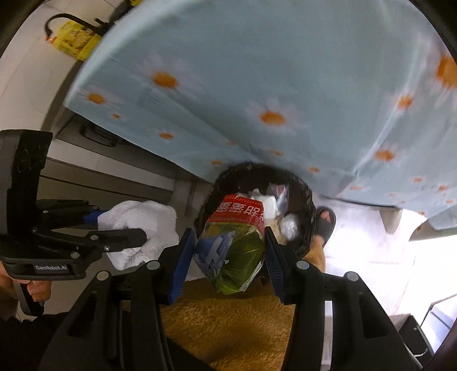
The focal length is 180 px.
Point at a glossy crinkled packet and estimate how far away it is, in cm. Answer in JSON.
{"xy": [233, 243], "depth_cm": 10.4}
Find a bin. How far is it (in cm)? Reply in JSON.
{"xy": [303, 228], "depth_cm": 33.4}
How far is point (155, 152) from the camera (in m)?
0.329
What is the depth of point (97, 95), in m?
0.133
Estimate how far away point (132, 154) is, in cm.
80.2
